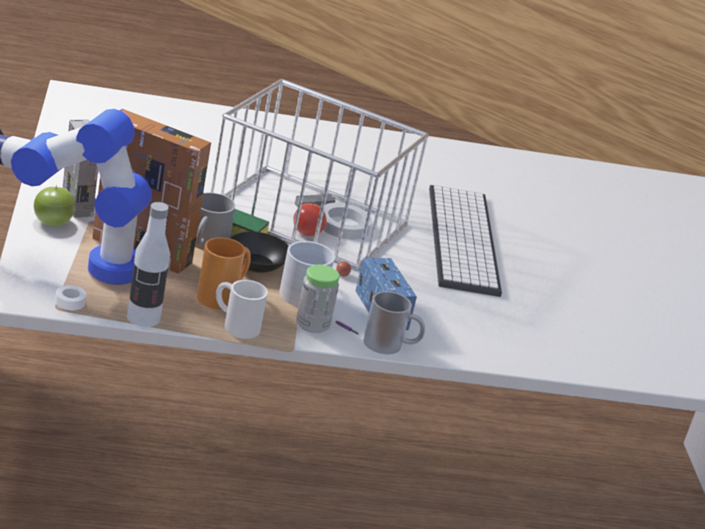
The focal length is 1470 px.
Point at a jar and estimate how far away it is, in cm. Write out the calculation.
Location: (318, 298)
Edges: (311, 331), (325, 265)
Size in the image = √((325 - 311)² + (331 - 265)²) = 67 px
Real size ≈ 12.5 cm
Depth = focal length × real size / size in the image = 1470 × 12.5 / 67 = 274.3 cm
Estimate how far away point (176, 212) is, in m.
2.749
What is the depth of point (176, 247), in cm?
278.2
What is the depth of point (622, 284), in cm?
311.5
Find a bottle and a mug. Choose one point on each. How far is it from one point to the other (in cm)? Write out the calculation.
Bottle: at (150, 271), depth ≈ 257.0 cm
Mug: at (221, 269), depth ≈ 268.0 cm
Offset across the image ≈ 11.5 cm
Depth offset = 268.0 - 257.0 = 11.0 cm
Total distance = √(offset across the image² + depth offset²) = √(11.5² + 11.0²) = 15.9 cm
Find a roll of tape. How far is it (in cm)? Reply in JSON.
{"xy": [352, 214], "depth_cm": 312.8}
